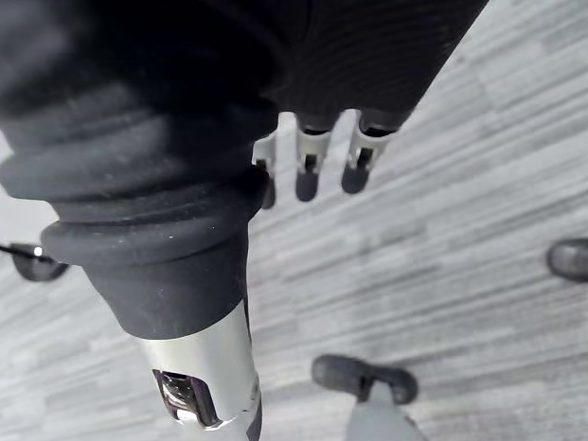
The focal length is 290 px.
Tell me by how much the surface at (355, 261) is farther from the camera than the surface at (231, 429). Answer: Looks like 0.432 m.
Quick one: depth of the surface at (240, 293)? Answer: About 0.072 m.
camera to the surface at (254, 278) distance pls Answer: Around 0.564 m.
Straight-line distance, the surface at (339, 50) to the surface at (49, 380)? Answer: Somewhere around 1.071 m.
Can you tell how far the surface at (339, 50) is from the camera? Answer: 0.073 m from the camera.
